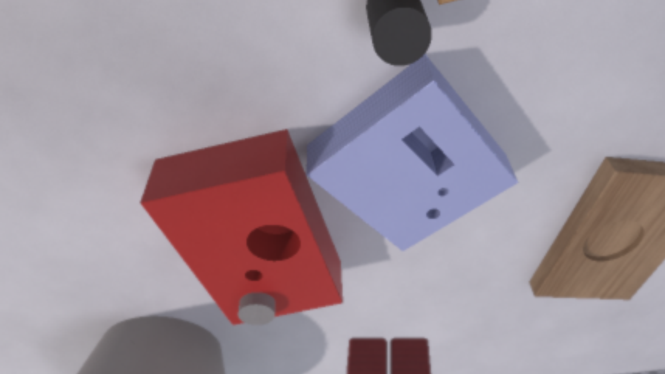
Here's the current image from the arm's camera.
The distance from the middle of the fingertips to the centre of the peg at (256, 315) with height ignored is 13.1 cm.
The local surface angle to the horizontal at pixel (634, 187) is 0 degrees.
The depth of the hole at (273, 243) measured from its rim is 1.9 cm.
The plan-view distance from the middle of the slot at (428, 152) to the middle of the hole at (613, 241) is 14.5 cm.
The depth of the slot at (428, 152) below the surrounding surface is 1.9 cm.
